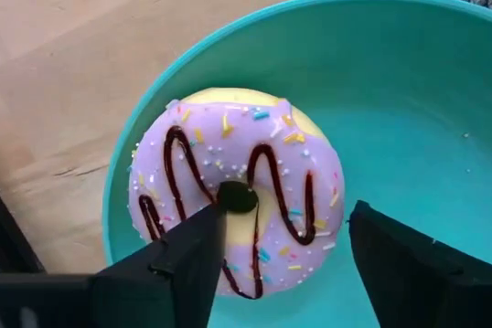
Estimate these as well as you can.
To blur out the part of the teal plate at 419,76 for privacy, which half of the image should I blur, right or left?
right
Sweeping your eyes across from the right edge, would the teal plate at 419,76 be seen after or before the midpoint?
before
